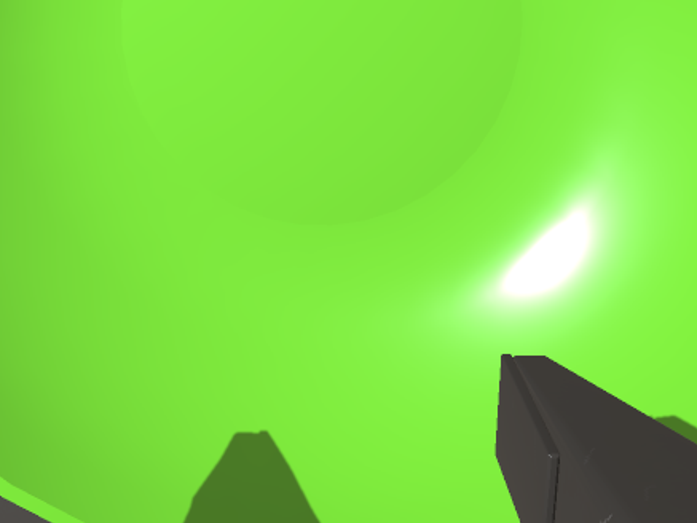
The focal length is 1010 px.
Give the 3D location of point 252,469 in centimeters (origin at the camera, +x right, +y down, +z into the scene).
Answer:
(-1.9, 4.0, 19.5)

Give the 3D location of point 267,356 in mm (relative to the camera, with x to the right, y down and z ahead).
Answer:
(-17, 19, 205)

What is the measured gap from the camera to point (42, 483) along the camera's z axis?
17.7 centimetres

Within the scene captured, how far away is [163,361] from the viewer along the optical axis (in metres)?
0.200

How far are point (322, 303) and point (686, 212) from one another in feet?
0.237

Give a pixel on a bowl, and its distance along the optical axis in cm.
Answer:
(321, 166), 20.3 cm

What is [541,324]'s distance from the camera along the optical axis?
201 mm

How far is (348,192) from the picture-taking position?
205 mm

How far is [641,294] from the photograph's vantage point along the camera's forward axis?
0.636ft

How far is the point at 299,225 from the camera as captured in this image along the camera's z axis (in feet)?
0.677

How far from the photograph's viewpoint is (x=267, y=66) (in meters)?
0.196

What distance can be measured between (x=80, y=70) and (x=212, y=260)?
4.6 cm

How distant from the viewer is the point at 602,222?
19.9cm
